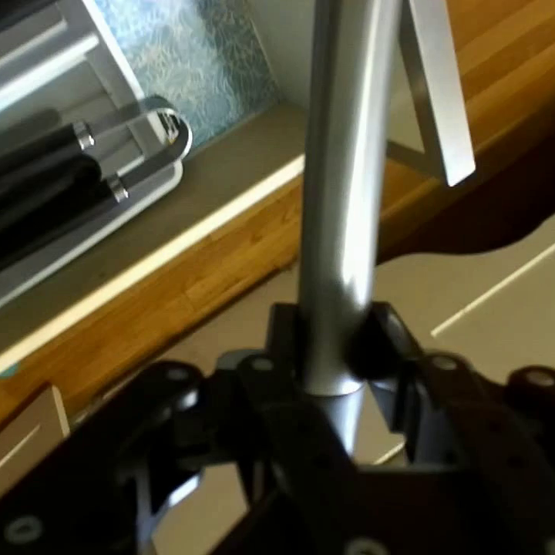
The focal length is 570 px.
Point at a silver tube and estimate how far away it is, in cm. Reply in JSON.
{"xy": [357, 24], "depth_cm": 12.5}
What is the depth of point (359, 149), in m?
0.134
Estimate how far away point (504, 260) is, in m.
1.032
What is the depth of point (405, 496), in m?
0.090
